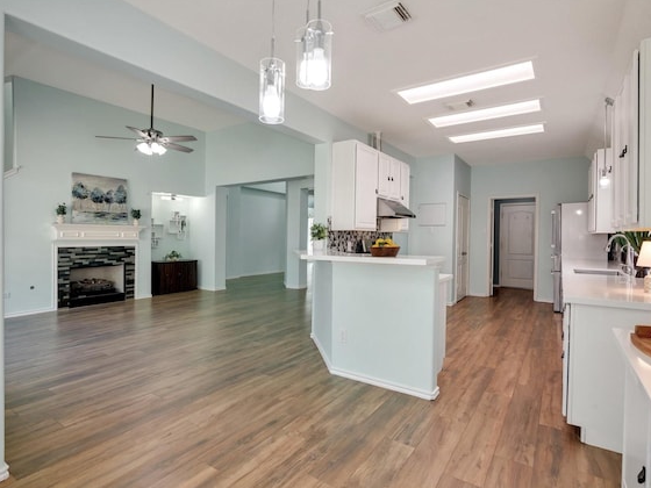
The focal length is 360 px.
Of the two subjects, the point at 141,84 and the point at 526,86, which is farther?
the point at 141,84

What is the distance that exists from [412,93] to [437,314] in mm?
2523

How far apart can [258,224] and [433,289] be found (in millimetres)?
8963

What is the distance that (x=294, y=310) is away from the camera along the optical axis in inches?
239

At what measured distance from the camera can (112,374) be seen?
10.8 ft

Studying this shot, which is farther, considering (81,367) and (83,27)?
(81,367)

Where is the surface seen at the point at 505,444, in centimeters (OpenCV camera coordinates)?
(113, 126, 226)

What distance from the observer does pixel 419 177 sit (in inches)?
282

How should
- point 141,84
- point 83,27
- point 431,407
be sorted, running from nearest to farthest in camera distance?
point 83,27 < point 431,407 < point 141,84

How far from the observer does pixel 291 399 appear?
9.30 feet

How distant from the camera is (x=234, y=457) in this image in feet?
6.89

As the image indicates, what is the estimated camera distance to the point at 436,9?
2.49 metres

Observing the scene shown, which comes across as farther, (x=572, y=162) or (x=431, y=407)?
(x=572, y=162)

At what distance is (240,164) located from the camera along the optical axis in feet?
24.1

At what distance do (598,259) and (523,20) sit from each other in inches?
183

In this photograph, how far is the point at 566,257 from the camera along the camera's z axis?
5939 millimetres

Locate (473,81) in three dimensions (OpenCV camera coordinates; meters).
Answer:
(1.57, -1.71, 3.80)

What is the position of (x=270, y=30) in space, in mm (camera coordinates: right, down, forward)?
(-429, -1657, 2807)

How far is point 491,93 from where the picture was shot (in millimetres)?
3896

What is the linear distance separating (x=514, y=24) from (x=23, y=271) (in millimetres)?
6949

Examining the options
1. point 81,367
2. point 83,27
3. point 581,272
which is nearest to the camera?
point 83,27

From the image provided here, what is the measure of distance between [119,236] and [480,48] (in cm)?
646

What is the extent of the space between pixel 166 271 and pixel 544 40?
23.8 feet
